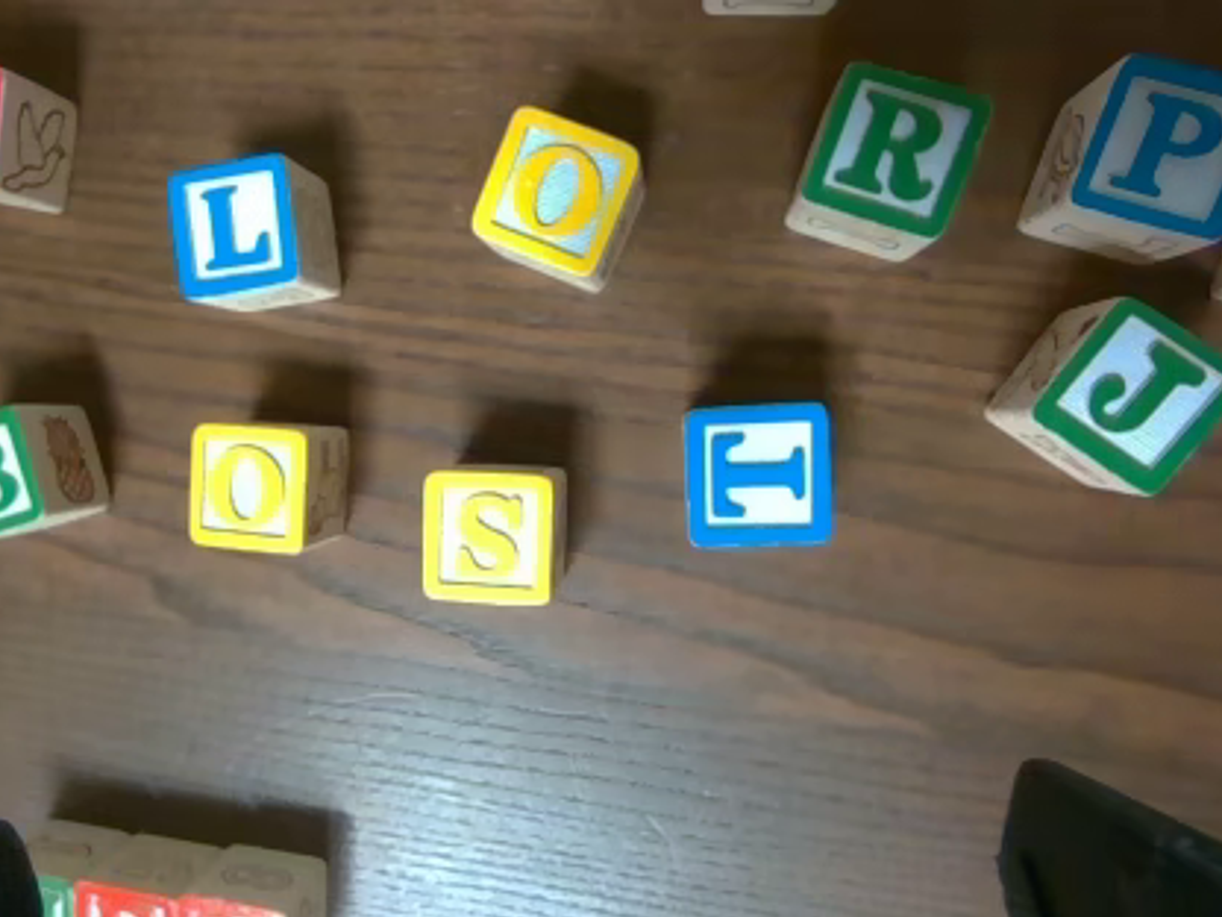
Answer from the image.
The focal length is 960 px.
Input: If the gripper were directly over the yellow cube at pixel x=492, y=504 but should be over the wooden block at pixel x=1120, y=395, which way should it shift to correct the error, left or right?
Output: right
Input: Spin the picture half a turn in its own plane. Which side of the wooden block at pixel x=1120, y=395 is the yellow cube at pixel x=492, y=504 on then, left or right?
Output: right
